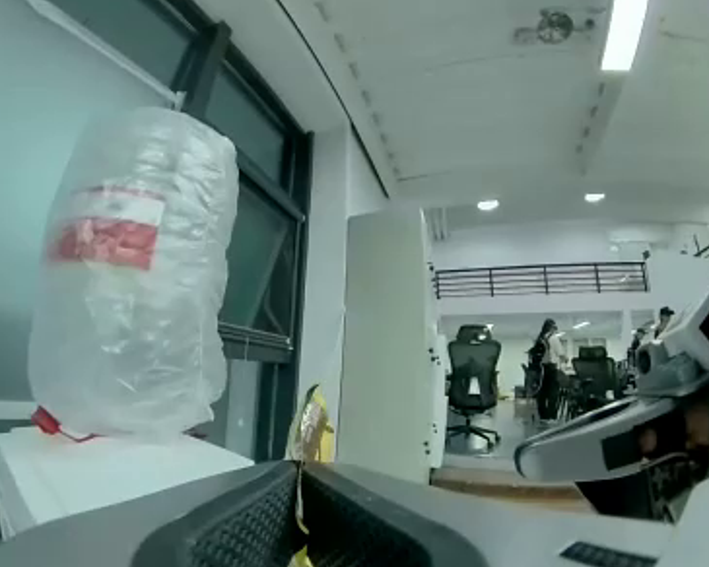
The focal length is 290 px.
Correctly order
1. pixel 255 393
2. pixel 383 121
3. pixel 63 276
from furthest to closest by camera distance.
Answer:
pixel 383 121
pixel 255 393
pixel 63 276

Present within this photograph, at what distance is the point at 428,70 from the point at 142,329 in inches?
98.20

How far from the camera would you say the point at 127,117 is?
31.0 centimetres

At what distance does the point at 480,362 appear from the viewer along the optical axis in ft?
10.039

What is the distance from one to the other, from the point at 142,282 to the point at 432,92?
2.578 m

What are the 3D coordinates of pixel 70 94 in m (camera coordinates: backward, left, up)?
(-0.596, 0.854, 0.657)

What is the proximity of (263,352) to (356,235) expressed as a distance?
0.868 metres

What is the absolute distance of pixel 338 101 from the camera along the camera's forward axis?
1954mm

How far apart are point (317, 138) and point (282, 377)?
1736 millimetres

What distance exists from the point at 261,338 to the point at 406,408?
80.3 cm

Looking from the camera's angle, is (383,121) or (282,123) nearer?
(282,123)

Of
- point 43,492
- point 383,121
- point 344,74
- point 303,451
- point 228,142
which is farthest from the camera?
point 383,121

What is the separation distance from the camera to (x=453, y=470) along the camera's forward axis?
7.230ft

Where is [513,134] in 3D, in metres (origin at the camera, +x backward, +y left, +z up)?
(-2.552, -1.500, 1.383)

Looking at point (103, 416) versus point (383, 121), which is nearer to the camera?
point (103, 416)

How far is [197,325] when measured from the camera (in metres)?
0.311

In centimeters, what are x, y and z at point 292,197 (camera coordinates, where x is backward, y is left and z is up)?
(-199.5, 41.8, 61.1)

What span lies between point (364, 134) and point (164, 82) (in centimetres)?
166.4

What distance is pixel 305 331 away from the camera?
168.0cm

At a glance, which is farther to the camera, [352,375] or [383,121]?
[383,121]

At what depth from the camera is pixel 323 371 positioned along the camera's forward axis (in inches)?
60.72

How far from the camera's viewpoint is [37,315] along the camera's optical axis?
0.220 metres

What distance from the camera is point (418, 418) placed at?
4.411 feet
